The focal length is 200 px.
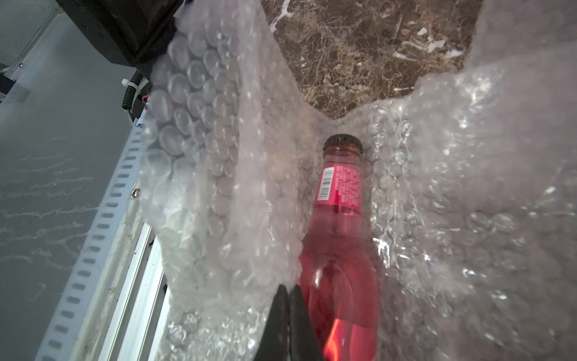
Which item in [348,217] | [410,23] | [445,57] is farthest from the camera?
[410,23]

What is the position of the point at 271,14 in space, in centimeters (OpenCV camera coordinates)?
(-2.1, -21.7, 28.1)

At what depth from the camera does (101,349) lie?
0.17 m

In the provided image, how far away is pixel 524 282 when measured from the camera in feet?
0.39

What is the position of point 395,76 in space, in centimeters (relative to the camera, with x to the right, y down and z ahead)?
(10.5, -9.4, 19.4)

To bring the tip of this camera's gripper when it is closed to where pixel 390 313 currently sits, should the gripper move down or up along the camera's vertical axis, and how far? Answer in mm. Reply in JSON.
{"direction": "down", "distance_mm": 29}

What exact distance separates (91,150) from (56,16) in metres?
0.51

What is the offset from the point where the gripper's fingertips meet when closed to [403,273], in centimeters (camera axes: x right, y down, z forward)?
(7.8, 0.7, 4.0)

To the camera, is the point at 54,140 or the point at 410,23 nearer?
the point at 410,23

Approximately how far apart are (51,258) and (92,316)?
9.4cm

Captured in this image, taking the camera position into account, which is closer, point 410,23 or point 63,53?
point 410,23

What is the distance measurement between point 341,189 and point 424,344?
10.0cm

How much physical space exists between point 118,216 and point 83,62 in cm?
33.7

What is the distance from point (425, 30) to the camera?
205 mm

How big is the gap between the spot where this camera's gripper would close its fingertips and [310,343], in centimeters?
3.4

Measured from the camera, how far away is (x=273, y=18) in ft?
0.91

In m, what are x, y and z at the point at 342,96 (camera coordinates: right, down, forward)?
(0.056, -0.079, 0.201)

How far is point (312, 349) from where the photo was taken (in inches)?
2.37

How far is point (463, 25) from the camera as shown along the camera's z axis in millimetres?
195

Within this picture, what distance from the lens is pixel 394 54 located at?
0.20 meters

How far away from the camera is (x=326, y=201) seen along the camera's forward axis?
0.413 ft

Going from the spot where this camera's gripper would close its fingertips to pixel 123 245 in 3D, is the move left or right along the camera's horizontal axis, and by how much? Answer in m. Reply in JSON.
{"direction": "left", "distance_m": 0.163}

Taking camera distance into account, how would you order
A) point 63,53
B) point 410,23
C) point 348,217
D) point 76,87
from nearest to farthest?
point 348,217 → point 410,23 → point 76,87 → point 63,53

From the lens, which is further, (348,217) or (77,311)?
(77,311)

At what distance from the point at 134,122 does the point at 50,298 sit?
19.5 cm

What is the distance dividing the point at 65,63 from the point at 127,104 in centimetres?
26.1

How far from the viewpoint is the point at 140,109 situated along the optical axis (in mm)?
276
